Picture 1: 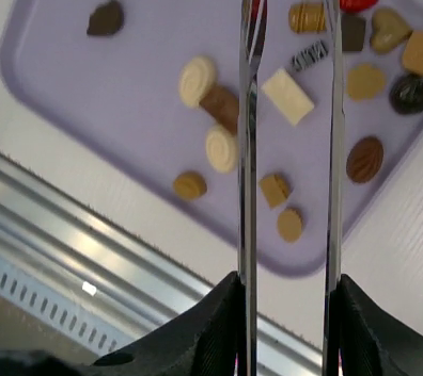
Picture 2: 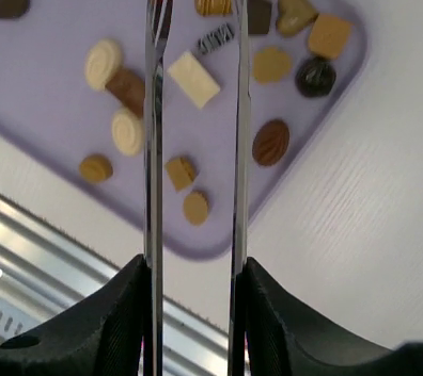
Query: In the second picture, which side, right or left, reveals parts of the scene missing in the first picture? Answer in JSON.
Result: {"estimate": "right"}
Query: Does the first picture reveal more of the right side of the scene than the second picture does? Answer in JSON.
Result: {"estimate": "no"}
